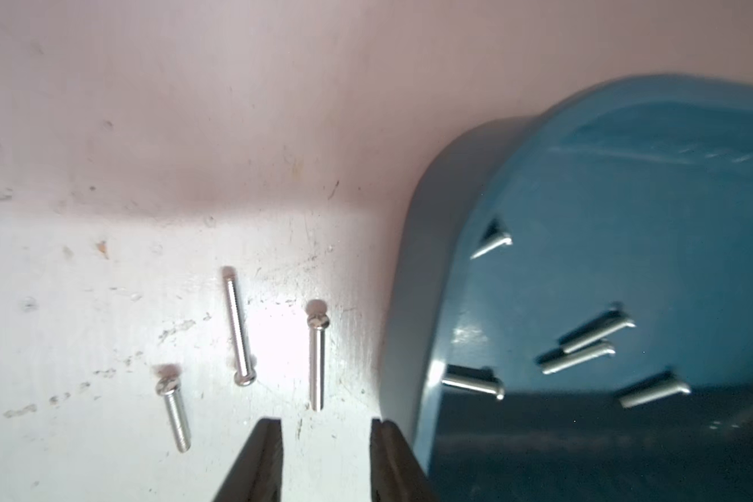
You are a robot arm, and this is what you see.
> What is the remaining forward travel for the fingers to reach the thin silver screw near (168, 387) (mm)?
48mm.
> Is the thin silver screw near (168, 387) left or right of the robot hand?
Left.
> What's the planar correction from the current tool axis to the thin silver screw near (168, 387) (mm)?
62mm to the left and 36mm down.
